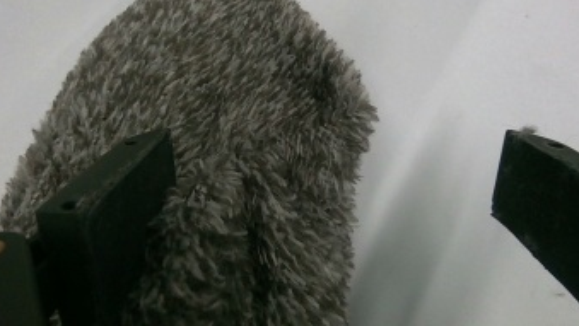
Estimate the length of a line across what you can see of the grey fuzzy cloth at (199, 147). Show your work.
Actual span ≈ 10.1 cm
Edge pixels: (79, 60), (351, 257)
Span in the image = sqrt((351 - 79)^2 + (257 - 60)^2) = 336 px
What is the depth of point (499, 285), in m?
0.120
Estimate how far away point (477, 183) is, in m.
0.132
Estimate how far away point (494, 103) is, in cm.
14.4
